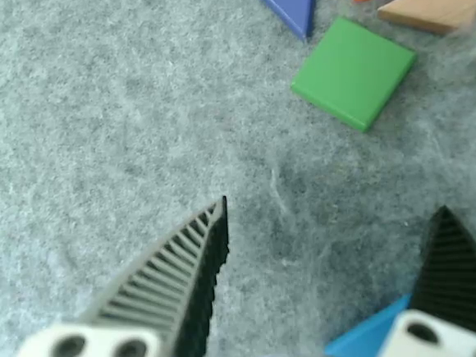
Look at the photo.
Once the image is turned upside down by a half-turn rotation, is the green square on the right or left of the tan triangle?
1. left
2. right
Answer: 2
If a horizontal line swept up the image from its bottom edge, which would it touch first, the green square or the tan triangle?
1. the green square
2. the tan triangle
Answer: 1
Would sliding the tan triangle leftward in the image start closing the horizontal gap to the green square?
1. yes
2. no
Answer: 1
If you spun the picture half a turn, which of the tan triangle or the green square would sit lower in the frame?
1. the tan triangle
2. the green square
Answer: 1
